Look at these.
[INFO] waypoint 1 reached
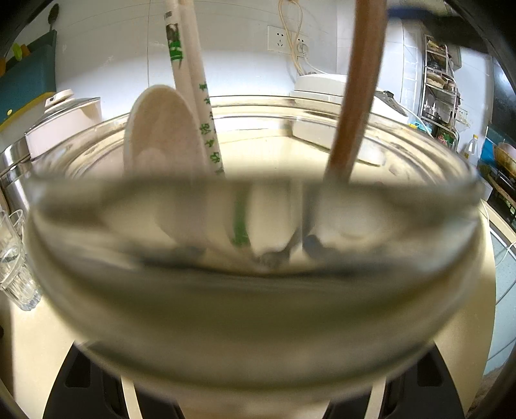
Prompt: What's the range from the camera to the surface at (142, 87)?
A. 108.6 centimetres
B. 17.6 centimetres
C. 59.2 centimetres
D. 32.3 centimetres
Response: D.

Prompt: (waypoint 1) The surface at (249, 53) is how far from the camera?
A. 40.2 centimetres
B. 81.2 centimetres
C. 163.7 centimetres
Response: A.

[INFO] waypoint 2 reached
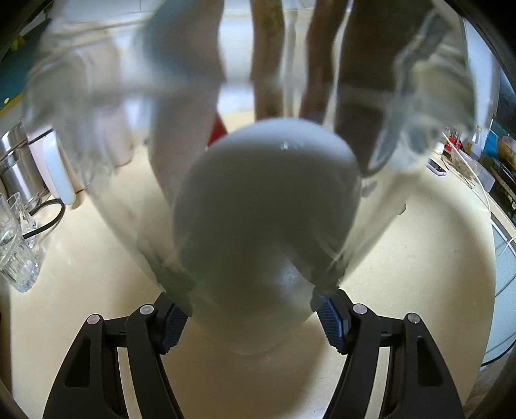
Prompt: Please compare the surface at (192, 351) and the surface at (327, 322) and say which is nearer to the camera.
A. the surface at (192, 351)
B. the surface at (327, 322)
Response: B.

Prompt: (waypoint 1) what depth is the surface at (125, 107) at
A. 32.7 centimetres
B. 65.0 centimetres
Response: A.

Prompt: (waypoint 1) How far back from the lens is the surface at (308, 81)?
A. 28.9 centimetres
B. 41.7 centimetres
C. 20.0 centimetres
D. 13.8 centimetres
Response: B.

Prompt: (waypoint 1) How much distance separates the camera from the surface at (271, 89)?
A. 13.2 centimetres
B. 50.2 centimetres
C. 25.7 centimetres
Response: B.

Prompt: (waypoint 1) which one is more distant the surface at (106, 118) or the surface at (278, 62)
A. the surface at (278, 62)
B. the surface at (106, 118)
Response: A.

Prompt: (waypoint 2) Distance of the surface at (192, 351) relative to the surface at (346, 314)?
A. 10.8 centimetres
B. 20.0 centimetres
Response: A.

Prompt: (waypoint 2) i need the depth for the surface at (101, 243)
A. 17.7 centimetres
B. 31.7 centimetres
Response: A.

